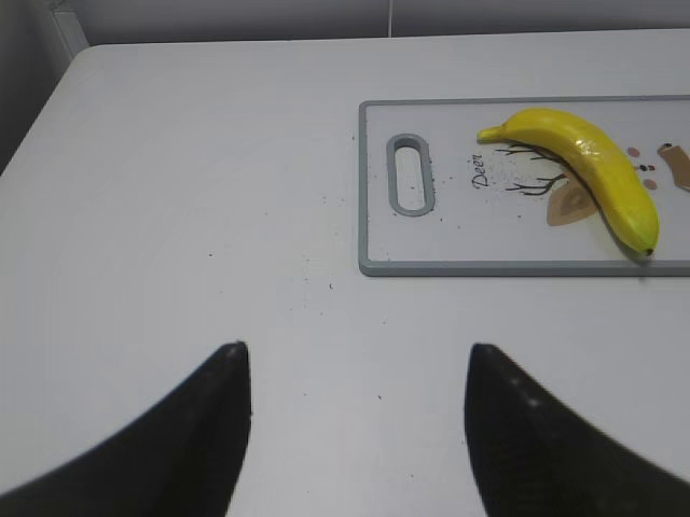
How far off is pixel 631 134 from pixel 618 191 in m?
0.12

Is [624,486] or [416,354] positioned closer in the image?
[624,486]

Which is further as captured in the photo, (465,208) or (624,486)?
(465,208)

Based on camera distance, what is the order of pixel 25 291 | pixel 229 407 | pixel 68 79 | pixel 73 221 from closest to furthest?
pixel 229 407 → pixel 25 291 → pixel 73 221 → pixel 68 79

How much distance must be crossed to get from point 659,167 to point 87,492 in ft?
1.74

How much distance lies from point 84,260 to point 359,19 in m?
0.45

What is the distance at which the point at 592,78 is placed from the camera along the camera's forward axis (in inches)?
22.86

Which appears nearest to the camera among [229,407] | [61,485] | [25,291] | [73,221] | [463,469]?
[61,485]

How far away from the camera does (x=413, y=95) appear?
571mm

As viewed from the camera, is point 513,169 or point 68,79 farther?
point 68,79

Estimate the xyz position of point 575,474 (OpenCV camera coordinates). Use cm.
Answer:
(3.0, 3.1, 7.1)

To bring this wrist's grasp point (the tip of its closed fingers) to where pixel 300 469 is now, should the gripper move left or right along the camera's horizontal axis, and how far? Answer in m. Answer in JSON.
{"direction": "left", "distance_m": 0.031}

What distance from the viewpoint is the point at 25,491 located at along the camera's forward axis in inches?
2.52

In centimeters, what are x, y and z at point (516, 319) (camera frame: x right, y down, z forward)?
(12.4, 5.7, 39.0)

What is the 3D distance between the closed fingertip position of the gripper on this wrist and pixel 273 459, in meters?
0.24

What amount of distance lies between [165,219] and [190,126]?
0.424ft

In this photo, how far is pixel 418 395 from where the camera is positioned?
1.160 feet

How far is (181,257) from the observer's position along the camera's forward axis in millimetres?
435

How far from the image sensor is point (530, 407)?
0.09 m

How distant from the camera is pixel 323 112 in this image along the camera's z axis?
0.56 meters

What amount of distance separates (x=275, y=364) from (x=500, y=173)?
0.27m

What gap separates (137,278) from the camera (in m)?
0.42

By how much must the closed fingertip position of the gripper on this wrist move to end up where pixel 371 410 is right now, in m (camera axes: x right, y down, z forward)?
(0.013, 0.078, 0.228)

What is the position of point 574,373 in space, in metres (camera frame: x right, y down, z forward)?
(0.154, 0.089, 0.362)

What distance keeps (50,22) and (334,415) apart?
2.055ft

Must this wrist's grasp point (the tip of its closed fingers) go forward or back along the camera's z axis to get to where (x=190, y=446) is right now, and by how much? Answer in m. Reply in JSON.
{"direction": "back", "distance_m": 0.038}

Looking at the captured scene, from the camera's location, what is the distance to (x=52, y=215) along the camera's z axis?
47.0 centimetres
